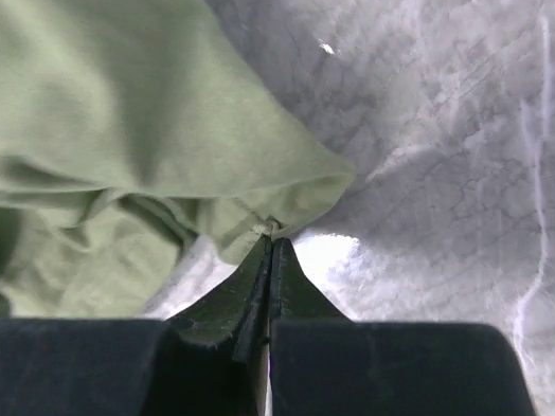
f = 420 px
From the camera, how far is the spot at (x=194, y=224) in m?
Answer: 0.164
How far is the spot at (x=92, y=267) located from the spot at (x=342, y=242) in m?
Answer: 0.116
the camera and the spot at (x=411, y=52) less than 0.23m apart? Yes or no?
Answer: yes
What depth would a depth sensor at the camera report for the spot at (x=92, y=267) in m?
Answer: 0.193
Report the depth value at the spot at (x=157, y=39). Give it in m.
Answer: 0.109
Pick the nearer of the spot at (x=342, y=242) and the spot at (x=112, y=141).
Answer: spot at (x=112, y=141)
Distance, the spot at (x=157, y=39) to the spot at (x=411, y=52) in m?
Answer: 0.073
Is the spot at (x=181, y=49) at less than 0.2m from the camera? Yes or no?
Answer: yes
